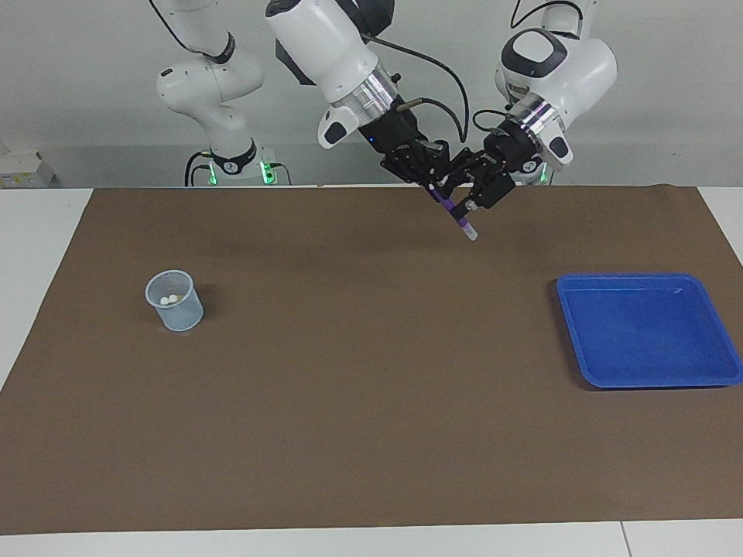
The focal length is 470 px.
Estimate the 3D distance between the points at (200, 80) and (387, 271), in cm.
60.7
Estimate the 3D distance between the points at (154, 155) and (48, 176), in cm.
44.7
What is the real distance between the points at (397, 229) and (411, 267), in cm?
11.7
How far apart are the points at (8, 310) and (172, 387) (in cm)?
42.2
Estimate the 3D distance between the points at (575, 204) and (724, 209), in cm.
38.6
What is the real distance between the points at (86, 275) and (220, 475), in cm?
56.4
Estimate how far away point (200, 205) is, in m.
1.191
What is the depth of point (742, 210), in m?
1.224
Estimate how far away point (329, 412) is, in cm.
89.5
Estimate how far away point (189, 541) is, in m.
0.763
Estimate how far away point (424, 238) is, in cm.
114.2
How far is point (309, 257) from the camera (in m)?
1.104
